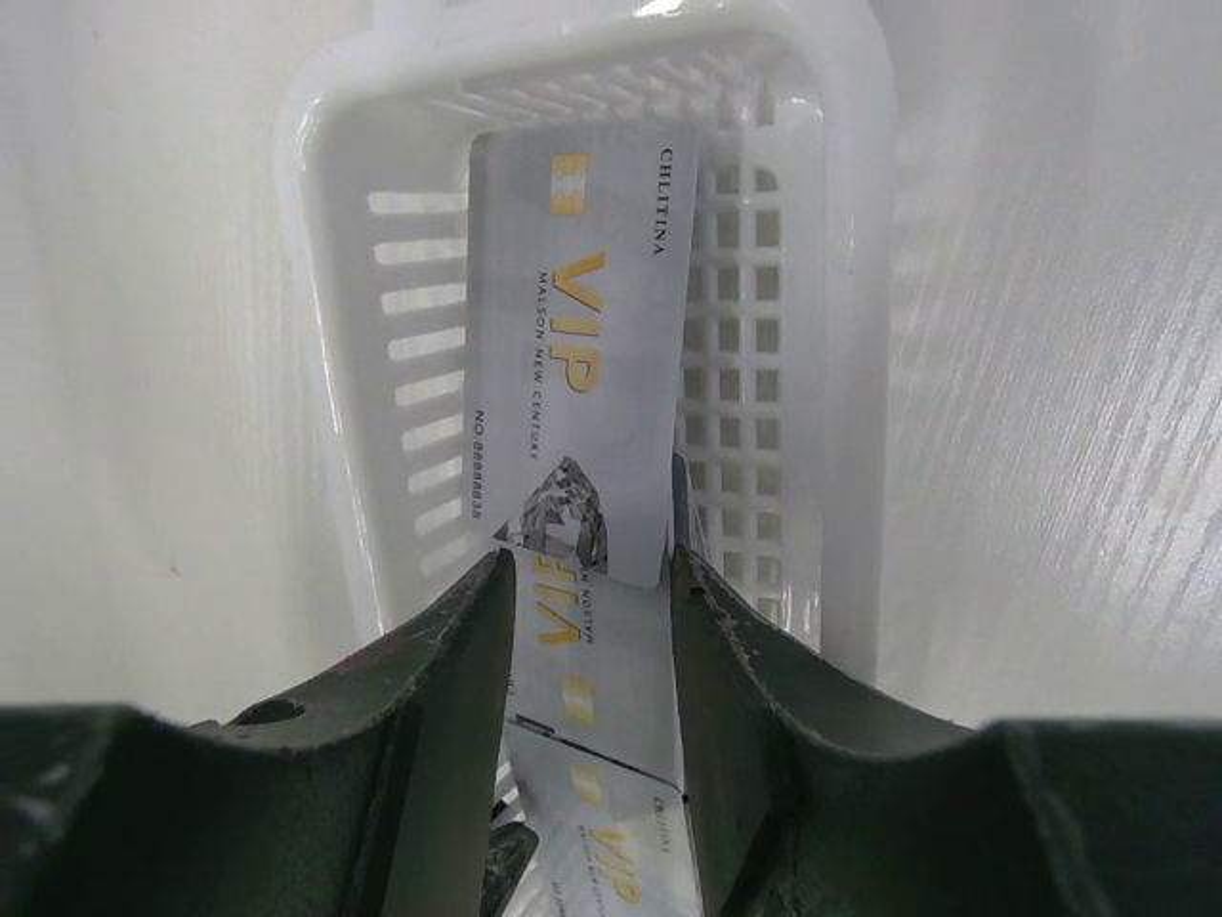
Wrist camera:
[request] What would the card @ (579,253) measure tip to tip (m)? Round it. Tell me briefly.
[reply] The overall length of the card @ (579,253) works out to 0.08 m.
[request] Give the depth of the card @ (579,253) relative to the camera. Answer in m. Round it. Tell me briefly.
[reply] From the viewpoint of this photo, the card @ (579,253) is 0.14 m away.
